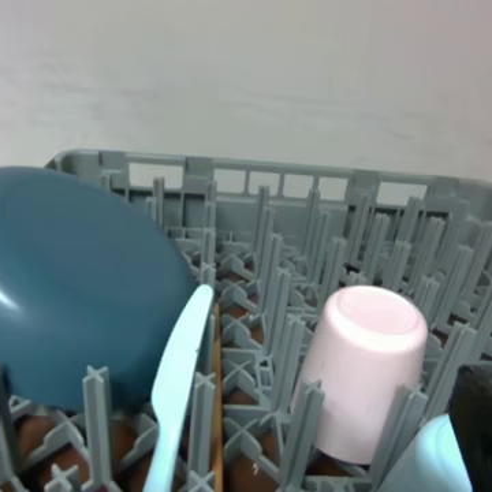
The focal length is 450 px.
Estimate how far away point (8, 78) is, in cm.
57.4
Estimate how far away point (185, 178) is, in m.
0.489
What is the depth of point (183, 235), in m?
0.502
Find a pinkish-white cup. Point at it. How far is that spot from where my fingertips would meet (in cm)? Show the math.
Where the fingertips would meet: pixel (224, 406), depth ≈ 9.5 cm
Pinkish-white cup: pixel (364, 357), depth ≈ 23.4 cm
Ahead = object depth - fingertip depth = 23.4 - 9.5 = 13.9 cm
Right of the fingertips ≈ 7.3 cm
Down from the fingertips ≈ 2.5 cm
Distance = √(ahead² + right² + down²) = √(13.9² + 7.3² + 2.5²) = 15.9 cm
